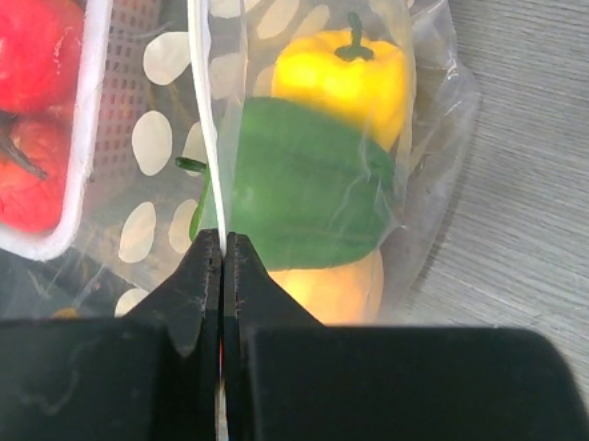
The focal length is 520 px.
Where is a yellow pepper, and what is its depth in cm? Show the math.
Position in the image: (347, 75)
Edge pixels: (291, 44), (407, 100)
Span in pixels = √((407 - 291)² + (100 - 44)²) = 129 px
Physical span ≈ 6.5 cm
Depth = focal length × physical span / span in pixels = 520 × 6.5 / 129 = 26.2 cm
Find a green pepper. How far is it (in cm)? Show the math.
Position in the image: (311, 201)
Edge pixels: (304, 268), (322, 113)
Span in pixels = √((322 - 304)² + (268 - 113)²) = 156 px
Physical span ≈ 7.2 cm
Depth = focal length × physical span / span in pixels = 520 × 7.2 / 156 = 24.0 cm
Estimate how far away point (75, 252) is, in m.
0.333
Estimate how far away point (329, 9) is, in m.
0.274
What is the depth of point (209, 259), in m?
0.116
